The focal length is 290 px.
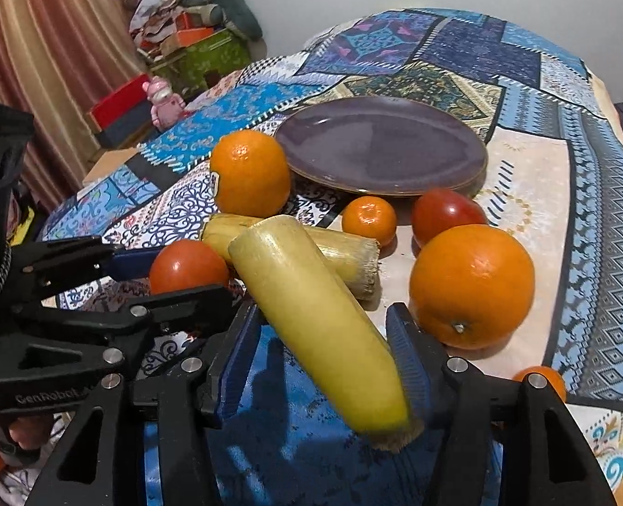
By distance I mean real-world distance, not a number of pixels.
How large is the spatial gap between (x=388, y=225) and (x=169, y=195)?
0.203 metres

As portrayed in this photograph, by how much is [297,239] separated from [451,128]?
0.728 ft

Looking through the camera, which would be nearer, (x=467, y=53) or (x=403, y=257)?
(x=403, y=257)

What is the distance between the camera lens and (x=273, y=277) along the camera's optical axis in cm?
10.5

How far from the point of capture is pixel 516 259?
3.79 inches

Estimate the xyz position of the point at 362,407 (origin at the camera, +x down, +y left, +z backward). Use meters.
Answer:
(0.055, -0.018, -0.089)

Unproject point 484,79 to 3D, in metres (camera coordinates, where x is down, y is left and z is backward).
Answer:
(-0.246, -0.246, -0.297)

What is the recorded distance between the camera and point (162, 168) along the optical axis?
0.966 ft

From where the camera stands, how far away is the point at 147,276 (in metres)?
0.150

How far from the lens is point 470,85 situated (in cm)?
30.0

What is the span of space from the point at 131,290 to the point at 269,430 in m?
0.129

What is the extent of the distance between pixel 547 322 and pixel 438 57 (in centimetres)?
41.1

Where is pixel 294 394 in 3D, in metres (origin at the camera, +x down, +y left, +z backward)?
(0.068, 0.008, -0.125)

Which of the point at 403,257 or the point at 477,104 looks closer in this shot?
the point at 403,257

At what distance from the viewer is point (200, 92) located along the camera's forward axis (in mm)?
1264

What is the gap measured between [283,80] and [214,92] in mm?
667

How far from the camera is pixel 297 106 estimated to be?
1.078 ft

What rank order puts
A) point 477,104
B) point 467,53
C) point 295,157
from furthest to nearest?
point 467,53
point 477,104
point 295,157

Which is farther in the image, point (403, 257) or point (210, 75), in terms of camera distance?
point (210, 75)

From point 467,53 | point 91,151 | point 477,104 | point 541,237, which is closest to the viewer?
point 541,237

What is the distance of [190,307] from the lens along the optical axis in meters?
0.115

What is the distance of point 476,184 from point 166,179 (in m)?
0.299

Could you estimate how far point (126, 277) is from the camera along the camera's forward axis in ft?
0.466
